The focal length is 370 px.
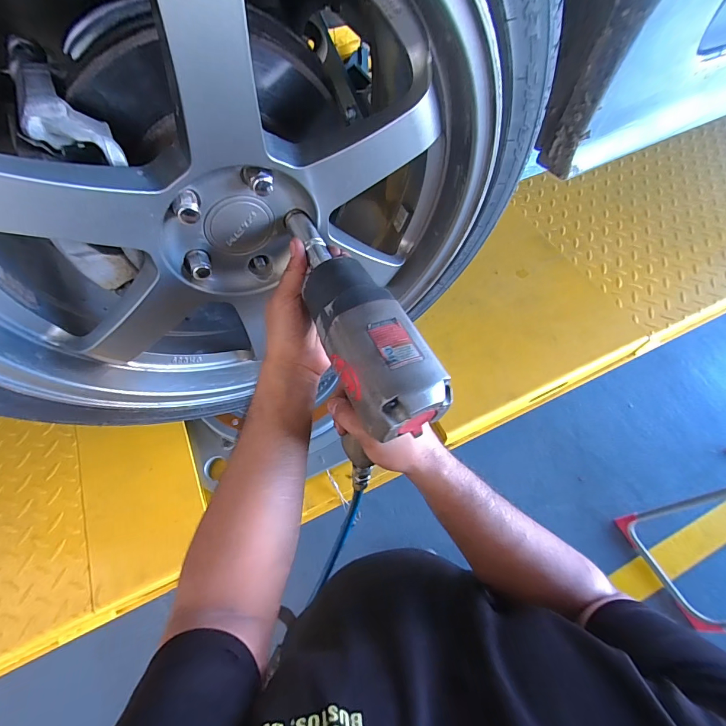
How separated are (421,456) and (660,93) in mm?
495

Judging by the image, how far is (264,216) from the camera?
0.37 m

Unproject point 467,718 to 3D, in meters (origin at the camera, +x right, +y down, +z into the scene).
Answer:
(0.057, 0.193, 0.201)

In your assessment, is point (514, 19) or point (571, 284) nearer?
point (514, 19)

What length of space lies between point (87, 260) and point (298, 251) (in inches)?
7.60

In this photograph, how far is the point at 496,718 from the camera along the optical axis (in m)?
0.20

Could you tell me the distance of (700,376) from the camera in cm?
170.4

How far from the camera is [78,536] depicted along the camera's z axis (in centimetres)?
54.4

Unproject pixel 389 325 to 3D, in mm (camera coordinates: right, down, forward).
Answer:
(20, -28, 276)

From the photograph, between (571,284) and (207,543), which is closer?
(207,543)

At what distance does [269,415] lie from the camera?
0.35 meters

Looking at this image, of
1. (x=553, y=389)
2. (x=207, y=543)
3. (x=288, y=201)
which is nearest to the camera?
(x=207, y=543)

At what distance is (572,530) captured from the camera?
1.48 m

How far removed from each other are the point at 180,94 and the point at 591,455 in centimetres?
171.0

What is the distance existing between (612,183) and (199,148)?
1.00 meters

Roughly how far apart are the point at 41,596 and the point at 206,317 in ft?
1.46

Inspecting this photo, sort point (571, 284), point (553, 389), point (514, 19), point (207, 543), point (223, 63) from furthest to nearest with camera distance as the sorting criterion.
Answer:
point (571, 284) → point (553, 389) → point (207, 543) → point (514, 19) → point (223, 63)

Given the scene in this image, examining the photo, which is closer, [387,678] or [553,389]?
[387,678]

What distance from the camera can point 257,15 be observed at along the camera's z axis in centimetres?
29.8

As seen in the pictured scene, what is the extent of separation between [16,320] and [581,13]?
2.002 feet

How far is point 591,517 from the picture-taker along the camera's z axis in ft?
4.78

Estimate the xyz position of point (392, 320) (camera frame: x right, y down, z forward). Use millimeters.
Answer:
(22, -33, 280)

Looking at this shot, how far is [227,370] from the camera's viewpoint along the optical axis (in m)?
0.52
